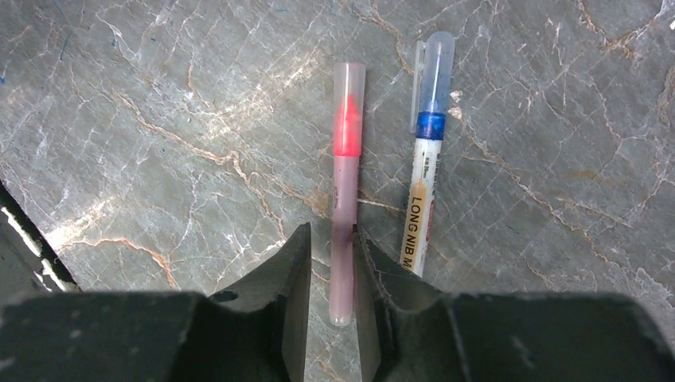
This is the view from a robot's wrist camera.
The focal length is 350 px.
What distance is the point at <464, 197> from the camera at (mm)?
That's 157 mm.
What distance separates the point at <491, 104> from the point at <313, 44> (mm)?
Straight line: 82 mm.
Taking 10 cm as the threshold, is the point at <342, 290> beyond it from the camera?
yes
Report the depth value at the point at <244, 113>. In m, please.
About 0.158 m from the camera.
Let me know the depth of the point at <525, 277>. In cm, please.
Close to 16.2 cm.
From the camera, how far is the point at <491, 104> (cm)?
14.9 cm.
